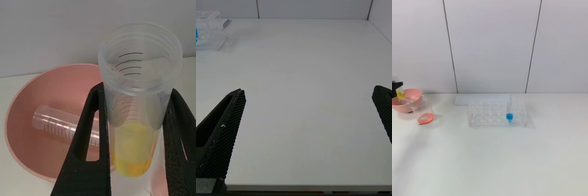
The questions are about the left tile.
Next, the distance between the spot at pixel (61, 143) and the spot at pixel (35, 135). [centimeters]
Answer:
Between the spot at pixel (61, 143) and the spot at pixel (35, 135), the distance is 3.6cm.
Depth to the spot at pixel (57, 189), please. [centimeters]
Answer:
The spot at pixel (57, 189) sits 7.1cm from the camera.
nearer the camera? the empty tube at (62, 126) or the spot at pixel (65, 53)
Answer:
Comparing how far the empty tube at (62, 126) and the spot at pixel (65, 53) are from the camera, the nearer is the empty tube at (62, 126).
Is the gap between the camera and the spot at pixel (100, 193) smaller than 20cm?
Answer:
Yes.
